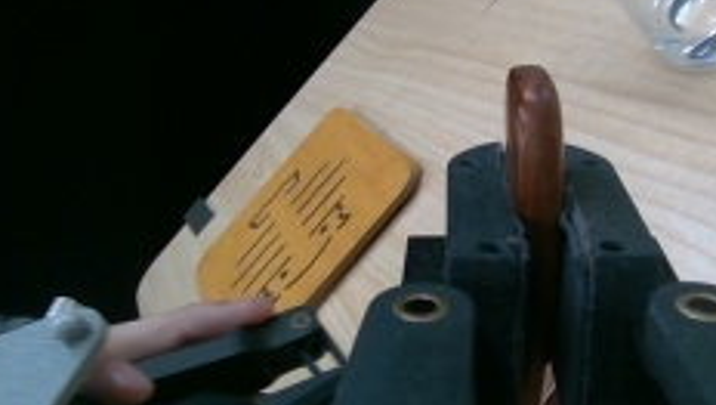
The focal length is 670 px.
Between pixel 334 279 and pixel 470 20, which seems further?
pixel 470 20

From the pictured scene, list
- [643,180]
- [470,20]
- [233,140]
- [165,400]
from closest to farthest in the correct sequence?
[165,400]
[643,180]
[470,20]
[233,140]

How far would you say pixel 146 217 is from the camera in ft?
4.428

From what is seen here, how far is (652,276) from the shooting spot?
7.4 cm

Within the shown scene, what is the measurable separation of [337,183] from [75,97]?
1008 millimetres

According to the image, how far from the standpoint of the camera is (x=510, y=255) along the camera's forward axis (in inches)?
3.06

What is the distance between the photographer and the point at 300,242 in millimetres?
365

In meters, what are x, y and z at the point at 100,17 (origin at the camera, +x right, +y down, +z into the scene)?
(-0.439, -0.323, 1.223)

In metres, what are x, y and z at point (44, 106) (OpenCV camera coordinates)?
(-0.525, -0.166, 1.231)

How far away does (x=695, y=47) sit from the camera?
8.90 inches

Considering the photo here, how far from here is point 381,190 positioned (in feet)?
1.104

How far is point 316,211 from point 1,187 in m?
1.041

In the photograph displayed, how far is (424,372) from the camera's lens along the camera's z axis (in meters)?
0.062

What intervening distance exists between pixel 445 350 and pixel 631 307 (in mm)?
25

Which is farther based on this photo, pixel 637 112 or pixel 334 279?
pixel 334 279

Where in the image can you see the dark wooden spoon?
(532, 137)

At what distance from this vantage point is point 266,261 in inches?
15.07

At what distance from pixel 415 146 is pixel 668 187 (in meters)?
0.161
